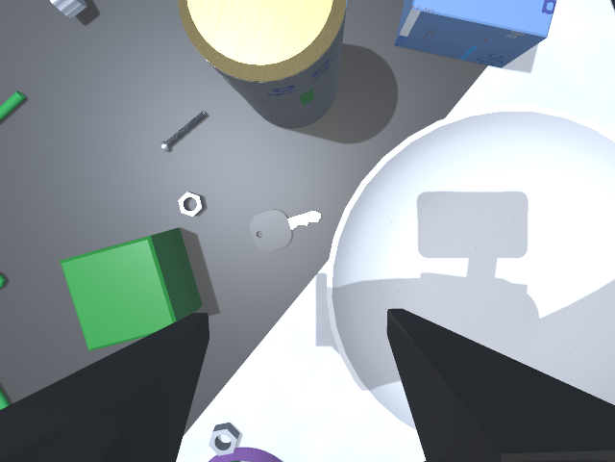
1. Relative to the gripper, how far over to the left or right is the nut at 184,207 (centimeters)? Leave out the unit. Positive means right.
-6.7
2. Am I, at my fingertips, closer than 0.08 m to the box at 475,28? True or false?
False.
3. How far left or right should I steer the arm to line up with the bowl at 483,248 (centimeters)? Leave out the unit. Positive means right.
+11.0
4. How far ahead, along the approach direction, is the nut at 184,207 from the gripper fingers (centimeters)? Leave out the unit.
13.9
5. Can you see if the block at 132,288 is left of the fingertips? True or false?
True.
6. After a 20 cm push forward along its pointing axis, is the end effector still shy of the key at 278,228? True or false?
False.
